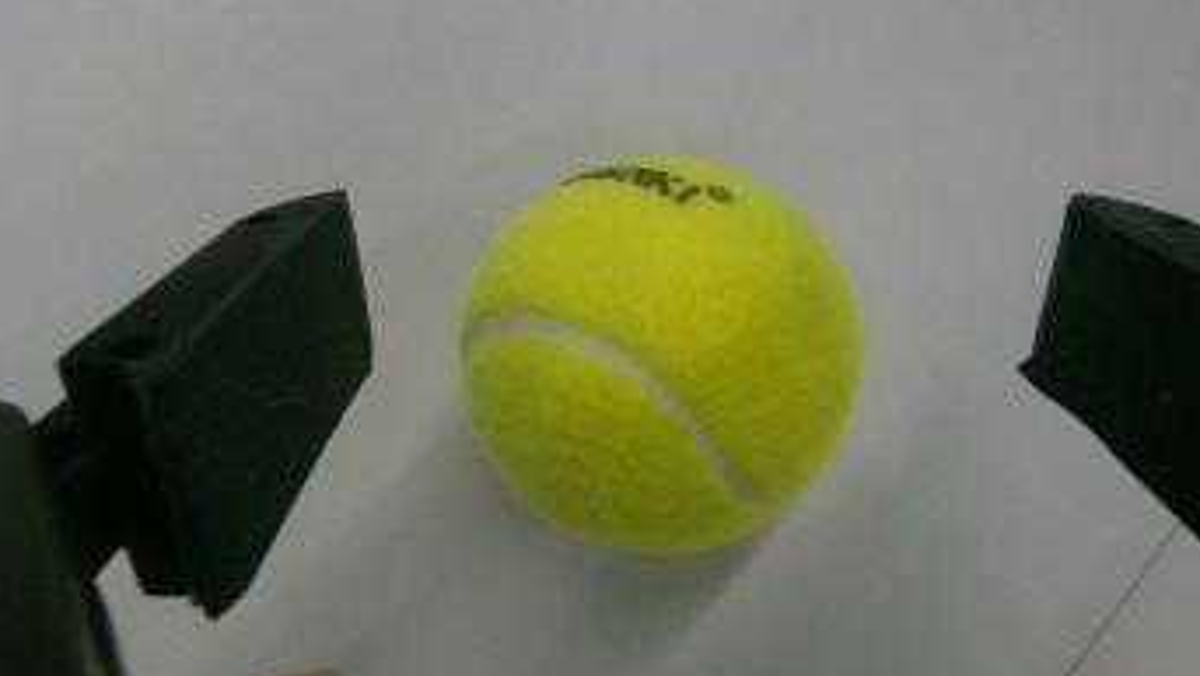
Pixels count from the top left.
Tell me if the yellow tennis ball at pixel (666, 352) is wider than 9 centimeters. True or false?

false

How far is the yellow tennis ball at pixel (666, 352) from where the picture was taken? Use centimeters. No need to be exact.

10 centimeters

